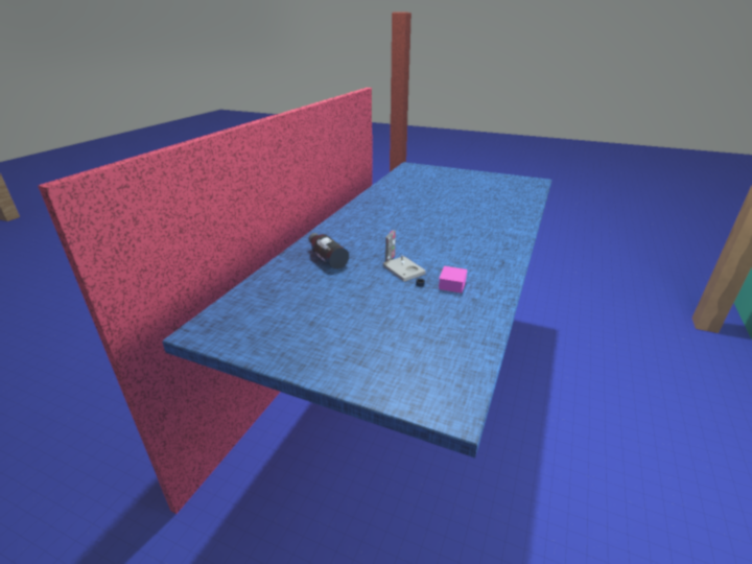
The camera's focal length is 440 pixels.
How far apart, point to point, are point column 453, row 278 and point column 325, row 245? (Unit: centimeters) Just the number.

30

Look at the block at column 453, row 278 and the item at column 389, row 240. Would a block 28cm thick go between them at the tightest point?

no

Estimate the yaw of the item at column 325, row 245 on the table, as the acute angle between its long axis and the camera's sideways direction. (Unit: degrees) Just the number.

56

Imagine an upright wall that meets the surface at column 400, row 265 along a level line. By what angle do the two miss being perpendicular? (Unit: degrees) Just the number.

1

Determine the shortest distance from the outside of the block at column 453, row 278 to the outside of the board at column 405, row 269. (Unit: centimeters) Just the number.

4

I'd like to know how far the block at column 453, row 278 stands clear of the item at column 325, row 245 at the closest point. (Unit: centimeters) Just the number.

22

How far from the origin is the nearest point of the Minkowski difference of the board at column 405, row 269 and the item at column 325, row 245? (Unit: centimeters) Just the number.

8

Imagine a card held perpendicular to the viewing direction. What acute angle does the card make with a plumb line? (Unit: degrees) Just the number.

31

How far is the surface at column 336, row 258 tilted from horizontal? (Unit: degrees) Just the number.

89

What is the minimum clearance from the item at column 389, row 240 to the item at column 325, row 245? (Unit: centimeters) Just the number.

8

